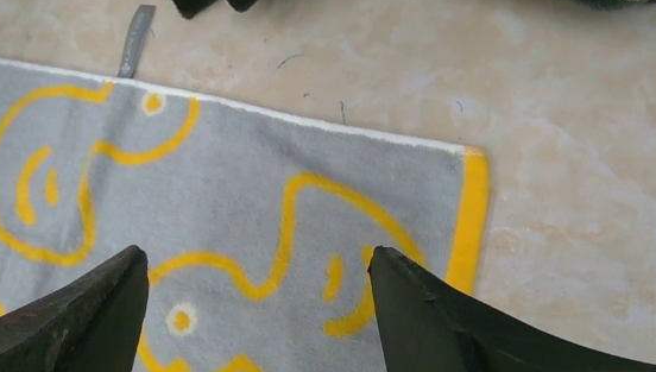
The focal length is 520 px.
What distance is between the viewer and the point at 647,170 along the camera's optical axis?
10.93 inches

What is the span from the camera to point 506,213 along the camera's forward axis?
28.2 cm

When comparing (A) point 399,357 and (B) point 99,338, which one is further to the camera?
(A) point 399,357

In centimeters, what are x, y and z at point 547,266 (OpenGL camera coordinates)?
(11.0, -4.1, -27.2)

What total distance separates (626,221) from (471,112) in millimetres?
95

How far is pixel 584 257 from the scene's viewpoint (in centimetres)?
27.1

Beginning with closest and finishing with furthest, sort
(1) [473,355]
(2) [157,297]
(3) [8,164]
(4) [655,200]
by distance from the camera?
(1) [473,355], (4) [655,200], (2) [157,297], (3) [8,164]

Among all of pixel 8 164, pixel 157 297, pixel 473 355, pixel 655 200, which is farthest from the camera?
pixel 8 164

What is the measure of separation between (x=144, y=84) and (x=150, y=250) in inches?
4.47

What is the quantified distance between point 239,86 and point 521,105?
0.167 meters

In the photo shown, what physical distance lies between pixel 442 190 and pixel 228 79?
0.495 feet

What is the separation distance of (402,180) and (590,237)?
98mm

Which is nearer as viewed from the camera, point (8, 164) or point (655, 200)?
point (655, 200)

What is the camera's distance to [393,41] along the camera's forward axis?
31.8cm

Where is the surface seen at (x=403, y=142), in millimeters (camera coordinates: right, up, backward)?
(42, 25, -301)

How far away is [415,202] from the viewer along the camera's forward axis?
0.291 m

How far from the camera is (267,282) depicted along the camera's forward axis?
0.953 ft

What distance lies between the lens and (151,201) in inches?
12.36

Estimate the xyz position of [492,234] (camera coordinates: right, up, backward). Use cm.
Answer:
(8.6, -2.6, -28.0)

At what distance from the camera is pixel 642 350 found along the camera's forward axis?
257 millimetres

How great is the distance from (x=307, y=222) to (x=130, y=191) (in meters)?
0.118

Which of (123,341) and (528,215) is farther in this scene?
(528,215)

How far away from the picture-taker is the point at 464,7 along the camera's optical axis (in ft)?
1.040
